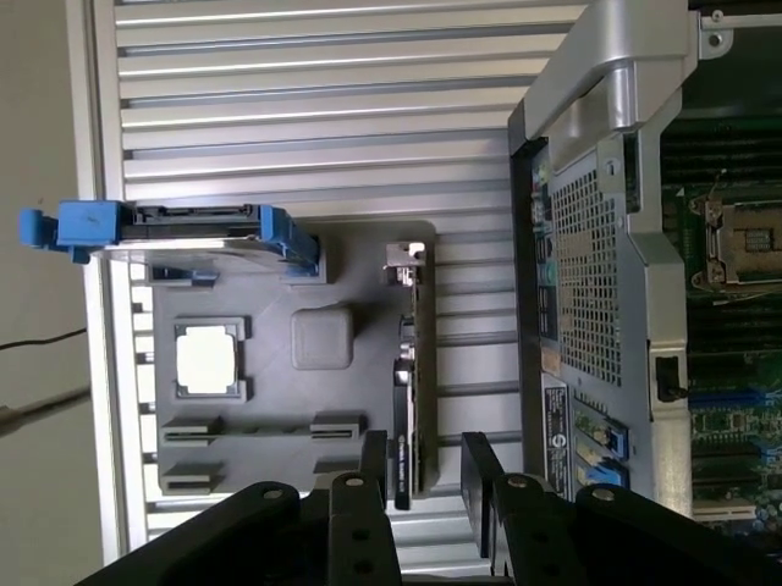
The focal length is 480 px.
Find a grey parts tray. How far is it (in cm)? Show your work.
Position in the image: (281, 421)
Endpoints: (155, 360), (435, 354)
Span in pixels = sqrt((435 - 155)^2 + (360 - 354)^2) = 280 px
Real span ≈ 21.3 cm
Distance = focal length * real span / span in pixels = 480 * 21.3 / 280 = 36.5 cm
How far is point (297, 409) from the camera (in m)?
0.369
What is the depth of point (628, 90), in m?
0.209
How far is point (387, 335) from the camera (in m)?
0.368
